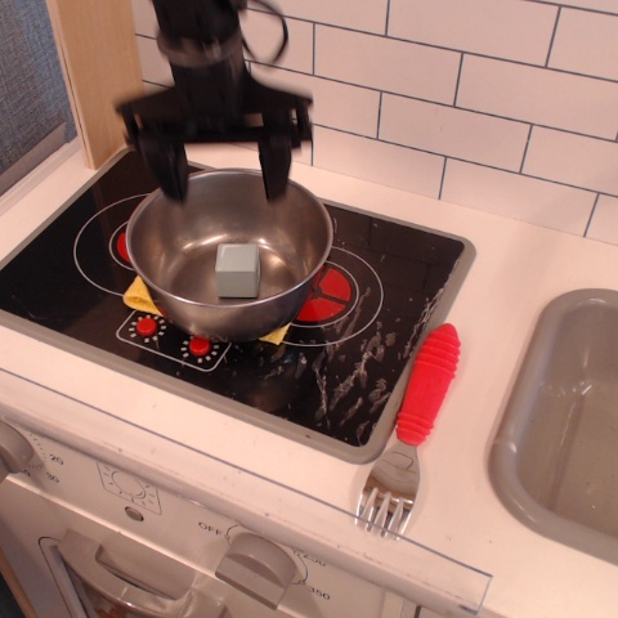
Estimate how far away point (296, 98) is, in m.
0.401
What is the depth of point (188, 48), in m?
0.359
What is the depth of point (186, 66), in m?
0.359
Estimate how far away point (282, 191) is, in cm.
44.1
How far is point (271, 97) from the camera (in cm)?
40.2
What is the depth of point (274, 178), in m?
0.430
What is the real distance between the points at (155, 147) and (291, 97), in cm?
7.7
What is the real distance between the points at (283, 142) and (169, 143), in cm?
6.2
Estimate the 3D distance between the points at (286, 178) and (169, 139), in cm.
6.7
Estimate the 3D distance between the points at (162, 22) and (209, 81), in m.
0.036
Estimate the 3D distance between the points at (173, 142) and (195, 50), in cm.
7.4
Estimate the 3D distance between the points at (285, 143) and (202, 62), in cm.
6.8
